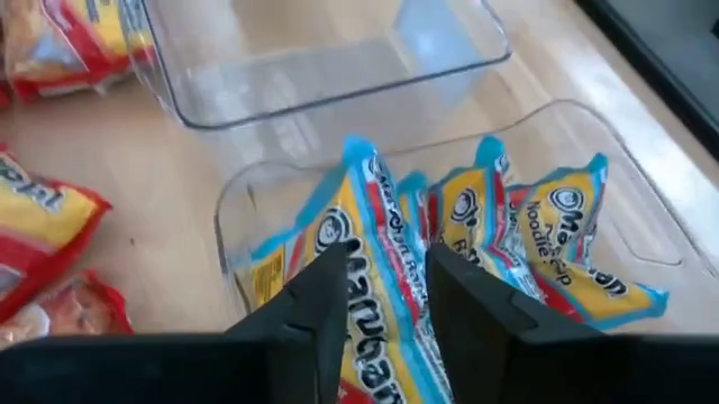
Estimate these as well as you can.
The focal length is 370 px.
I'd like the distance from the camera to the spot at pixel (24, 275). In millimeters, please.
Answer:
around 217 mm
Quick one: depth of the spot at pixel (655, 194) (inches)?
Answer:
around 14.4 in
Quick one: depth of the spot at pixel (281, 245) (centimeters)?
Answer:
around 21.7 cm
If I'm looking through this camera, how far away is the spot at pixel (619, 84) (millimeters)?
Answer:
around 427 mm
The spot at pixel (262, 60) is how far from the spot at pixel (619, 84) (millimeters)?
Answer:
around 407 mm
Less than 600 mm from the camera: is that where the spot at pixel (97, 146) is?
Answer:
yes
